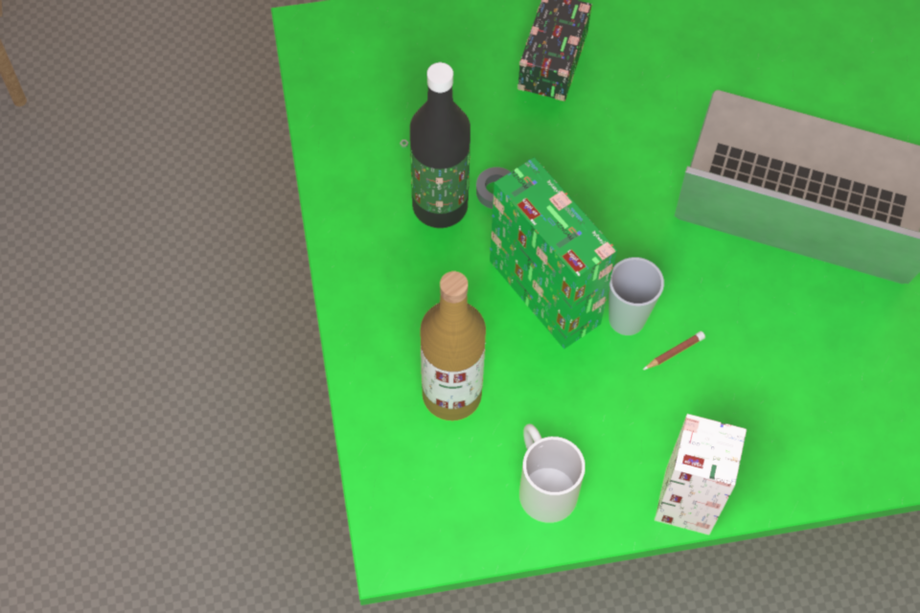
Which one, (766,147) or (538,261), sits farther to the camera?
(766,147)

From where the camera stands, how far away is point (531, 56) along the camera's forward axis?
80.82 inches

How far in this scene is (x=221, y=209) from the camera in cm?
304.9

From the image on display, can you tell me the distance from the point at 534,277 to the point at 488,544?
335 millimetres

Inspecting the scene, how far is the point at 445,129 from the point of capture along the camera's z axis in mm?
1818

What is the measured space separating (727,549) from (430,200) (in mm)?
1119

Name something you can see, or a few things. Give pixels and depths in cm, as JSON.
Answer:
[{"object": "bottle", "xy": [440, 153], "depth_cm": 184.0}, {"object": "mug", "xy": [551, 475], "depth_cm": 184.7}]

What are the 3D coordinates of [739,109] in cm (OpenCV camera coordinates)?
(38.8, -27.4, 208.3)

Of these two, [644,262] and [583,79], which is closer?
[644,262]

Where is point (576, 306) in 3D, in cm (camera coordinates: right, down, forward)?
(14.2, 0.1, 183.0)

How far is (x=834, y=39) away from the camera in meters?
2.15

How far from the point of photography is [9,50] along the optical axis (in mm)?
3219

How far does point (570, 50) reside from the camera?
6.754ft

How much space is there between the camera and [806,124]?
2.07m

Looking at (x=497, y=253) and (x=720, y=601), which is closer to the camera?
(x=497, y=253)

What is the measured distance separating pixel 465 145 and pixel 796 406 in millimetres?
534

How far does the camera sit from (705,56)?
2137 mm

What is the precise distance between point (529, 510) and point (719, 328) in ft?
1.18
